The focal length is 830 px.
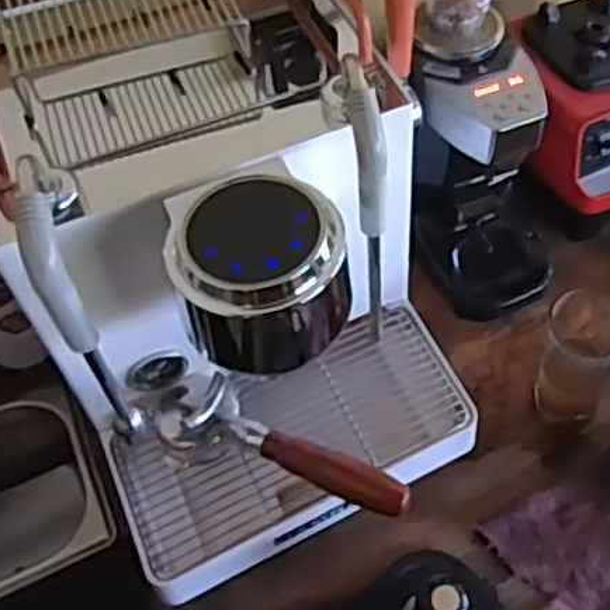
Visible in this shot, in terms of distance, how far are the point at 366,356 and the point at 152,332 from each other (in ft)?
0.628

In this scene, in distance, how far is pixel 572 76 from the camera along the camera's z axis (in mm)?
784

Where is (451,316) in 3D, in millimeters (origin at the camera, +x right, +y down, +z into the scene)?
(155, 11, 863)

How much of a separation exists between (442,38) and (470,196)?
0.574ft

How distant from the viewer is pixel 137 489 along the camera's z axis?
72.4 cm

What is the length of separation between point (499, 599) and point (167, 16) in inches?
21.60

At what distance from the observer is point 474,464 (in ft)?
2.514

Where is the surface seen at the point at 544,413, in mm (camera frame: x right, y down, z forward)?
(228, 102, 780)

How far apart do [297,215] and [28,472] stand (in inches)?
18.62

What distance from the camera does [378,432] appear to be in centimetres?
74.4

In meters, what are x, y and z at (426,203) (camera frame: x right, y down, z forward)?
(0.127, -0.106, 0.848)

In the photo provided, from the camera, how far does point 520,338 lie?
0.841 meters

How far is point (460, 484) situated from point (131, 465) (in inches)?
10.93

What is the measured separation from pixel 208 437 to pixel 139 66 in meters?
0.338

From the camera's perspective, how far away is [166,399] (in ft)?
2.378

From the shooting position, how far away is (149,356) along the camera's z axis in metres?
0.692

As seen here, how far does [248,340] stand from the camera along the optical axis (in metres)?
0.565

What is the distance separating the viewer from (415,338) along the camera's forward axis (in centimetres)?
76.9
